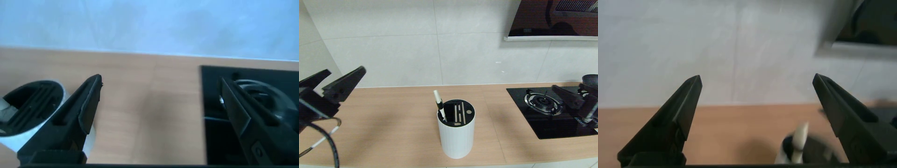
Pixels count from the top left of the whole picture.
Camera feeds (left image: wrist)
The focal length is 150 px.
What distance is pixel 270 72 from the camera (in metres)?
0.597

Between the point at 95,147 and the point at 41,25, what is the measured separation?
648 mm

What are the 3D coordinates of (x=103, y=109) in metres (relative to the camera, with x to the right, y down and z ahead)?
(-0.161, 0.092, 0.544)

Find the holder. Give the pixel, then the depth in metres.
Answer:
(32, 105), 0.322 metres

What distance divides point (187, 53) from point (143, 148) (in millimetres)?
450

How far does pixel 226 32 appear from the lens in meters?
0.591

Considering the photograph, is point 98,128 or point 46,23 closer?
point 98,128

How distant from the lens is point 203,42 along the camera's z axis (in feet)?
2.084

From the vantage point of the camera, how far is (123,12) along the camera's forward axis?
608mm

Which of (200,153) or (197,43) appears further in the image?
(197,43)

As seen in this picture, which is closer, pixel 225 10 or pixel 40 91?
pixel 40 91

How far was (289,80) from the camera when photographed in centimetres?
56.4

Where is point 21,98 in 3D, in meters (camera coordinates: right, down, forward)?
(-0.287, 0.033, 0.345)

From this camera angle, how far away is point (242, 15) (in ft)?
1.766

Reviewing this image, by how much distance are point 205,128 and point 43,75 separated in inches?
29.66

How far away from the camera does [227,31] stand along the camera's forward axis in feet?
1.923

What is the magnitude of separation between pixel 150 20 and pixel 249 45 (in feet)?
1.352

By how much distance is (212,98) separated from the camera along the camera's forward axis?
53.8 centimetres
